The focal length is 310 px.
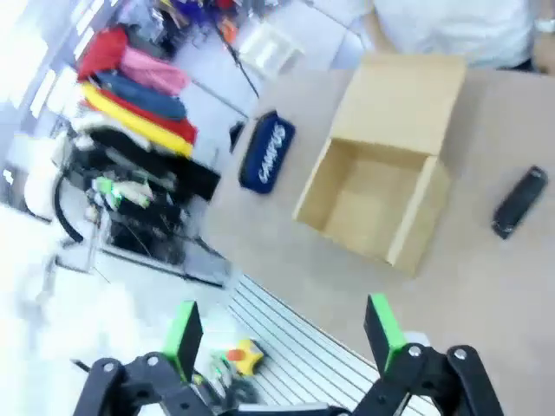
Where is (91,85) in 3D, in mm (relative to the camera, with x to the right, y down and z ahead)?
(-1082, -747, 1487)

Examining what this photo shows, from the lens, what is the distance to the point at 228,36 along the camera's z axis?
4.01m

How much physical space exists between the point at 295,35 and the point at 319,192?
110.62 inches

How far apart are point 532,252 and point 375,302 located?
0.40m

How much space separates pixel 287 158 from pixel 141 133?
3.954ft

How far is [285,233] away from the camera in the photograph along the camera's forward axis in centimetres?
73.8

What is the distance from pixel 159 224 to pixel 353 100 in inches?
109.95

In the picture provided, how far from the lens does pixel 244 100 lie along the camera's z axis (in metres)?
3.00

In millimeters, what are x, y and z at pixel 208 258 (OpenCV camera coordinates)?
(-600, 381, 2638)

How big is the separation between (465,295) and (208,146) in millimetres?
3050

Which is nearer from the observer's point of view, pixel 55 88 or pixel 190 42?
pixel 55 88

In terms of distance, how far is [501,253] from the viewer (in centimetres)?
38.9

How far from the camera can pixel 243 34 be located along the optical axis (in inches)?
148.08

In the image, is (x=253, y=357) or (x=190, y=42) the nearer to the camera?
(x=253, y=357)

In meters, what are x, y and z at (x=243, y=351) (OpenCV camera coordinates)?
(-0.098, 0.382, 0.815)

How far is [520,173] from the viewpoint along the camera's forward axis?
15.49 inches

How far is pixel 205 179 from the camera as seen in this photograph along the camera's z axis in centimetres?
208.5

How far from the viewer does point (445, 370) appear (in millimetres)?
87

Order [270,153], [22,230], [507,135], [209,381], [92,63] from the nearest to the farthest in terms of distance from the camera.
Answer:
[507,135] → [270,153] → [209,381] → [22,230] → [92,63]

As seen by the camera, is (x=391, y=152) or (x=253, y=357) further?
(x=253, y=357)

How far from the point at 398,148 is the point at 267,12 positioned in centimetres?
396.6

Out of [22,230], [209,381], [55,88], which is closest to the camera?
[209,381]

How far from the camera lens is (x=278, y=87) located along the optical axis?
3.166 feet
